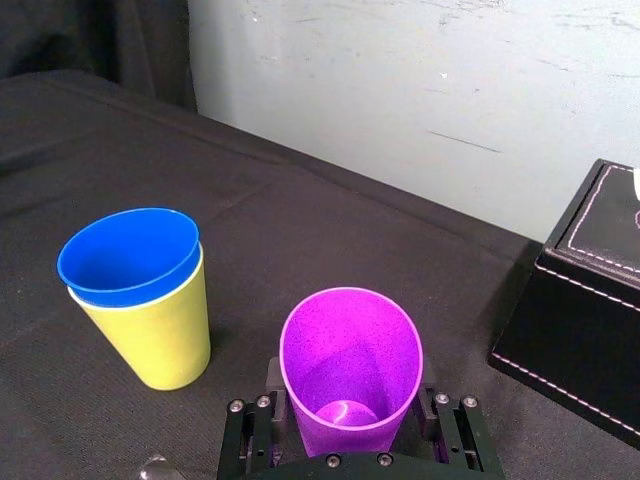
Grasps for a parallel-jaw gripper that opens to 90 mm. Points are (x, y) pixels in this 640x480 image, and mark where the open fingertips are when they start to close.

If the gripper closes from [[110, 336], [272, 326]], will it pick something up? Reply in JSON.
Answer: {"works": false, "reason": "finger_hits_object"}

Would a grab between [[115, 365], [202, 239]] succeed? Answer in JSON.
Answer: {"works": true}

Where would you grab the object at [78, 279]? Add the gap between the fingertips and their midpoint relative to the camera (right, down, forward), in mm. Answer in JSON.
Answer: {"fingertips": [[56, 322], [224, 260]], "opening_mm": 86, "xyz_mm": [-92, 22, 206]}

